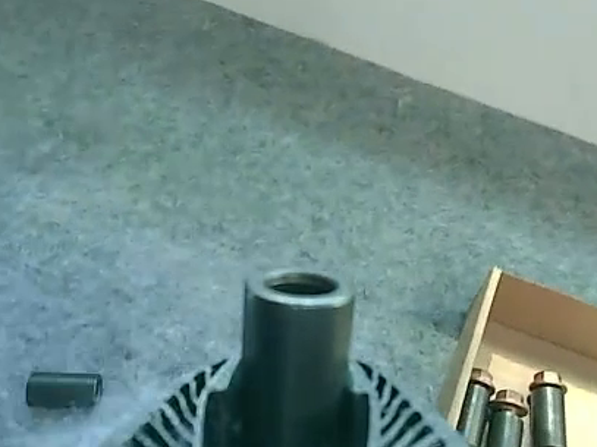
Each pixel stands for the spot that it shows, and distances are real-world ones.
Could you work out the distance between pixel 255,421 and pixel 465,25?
44.7 centimeters
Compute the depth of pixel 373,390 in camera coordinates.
10.9 centimeters
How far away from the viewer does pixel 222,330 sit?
38.4 centimeters
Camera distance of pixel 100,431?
34.3 centimeters
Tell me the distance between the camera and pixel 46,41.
52.8 centimeters
